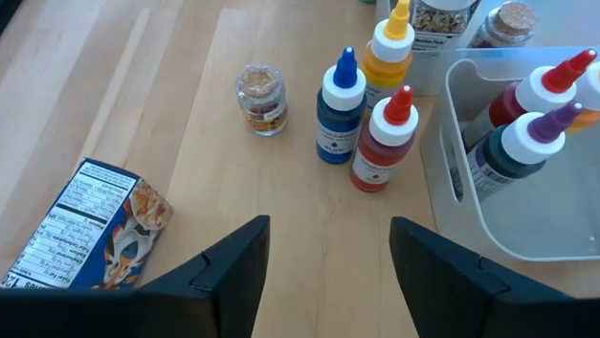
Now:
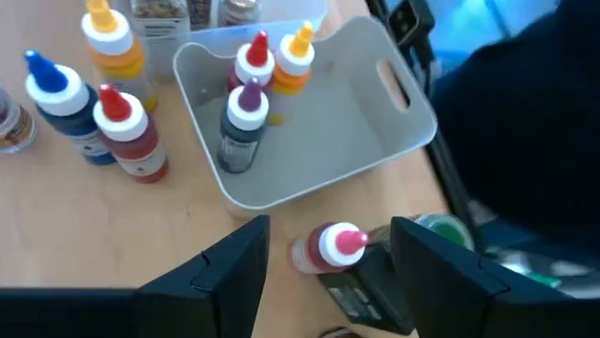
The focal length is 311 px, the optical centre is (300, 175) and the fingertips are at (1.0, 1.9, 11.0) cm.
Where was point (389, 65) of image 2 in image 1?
out of view
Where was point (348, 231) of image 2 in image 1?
out of view
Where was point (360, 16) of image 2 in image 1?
out of view
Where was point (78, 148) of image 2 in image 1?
[325, 143]
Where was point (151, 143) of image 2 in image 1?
[404, 153]
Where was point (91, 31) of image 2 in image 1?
[381, 36]
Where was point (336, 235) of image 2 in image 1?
out of view
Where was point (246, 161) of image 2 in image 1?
[484, 198]
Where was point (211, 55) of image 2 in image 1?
[478, 75]
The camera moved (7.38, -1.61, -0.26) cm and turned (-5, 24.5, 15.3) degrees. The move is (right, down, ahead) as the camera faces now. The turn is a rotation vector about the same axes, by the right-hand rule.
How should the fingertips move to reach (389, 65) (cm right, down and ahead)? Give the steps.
Match in image 1: out of view, so can't triangulate
Estimated depth ≈ 30.4 cm
Right of the camera = (x − centre x) × depth / focal length = (389 − 300) × 30.4 / 311 = 8.7 cm
Down from the camera = (y − centre y) × depth / focal length = (65 − 175) × 30.4 / 311 = -10.8 cm
From the fingertips = (right, down, depth) − fingertips = (8.7, -10.8, 30.4) − (1.0, 1.9, 11.0) = (7.7, -12.7, 19.4) cm
Is that point where the fingertips would close? no
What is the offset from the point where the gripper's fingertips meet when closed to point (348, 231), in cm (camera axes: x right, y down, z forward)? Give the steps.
Match in image 1: out of view, so can't triangulate
Estimated depth ≈ 19.9 cm
Right of the camera = (x − centre x) × depth / focal length = (348 − 300) × 19.9 / 311 = 3.1 cm
Down from the camera = (y − centre y) × depth / focal length = (231 − 175) × 19.9 / 311 = 3.6 cm
From the fingertips = (right, down, depth) − fingertips = (3.1, 3.6, 19.9) − (1.0, 1.9, 11.0) = (2.1, 1.7, 8.9) cm
Is that point where the fingertips would close? no
